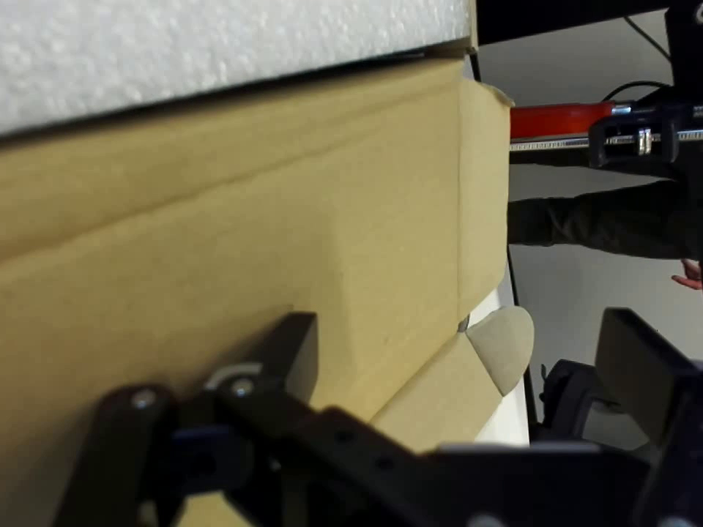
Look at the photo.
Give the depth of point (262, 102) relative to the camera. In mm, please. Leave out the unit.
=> 132
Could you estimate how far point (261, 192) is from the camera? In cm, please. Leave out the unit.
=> 13.5
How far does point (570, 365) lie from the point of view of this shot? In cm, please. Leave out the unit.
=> 153.9
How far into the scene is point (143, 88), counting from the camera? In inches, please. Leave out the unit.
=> 4.1
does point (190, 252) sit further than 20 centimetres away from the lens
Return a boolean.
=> False
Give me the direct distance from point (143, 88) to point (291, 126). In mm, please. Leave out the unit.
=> 43
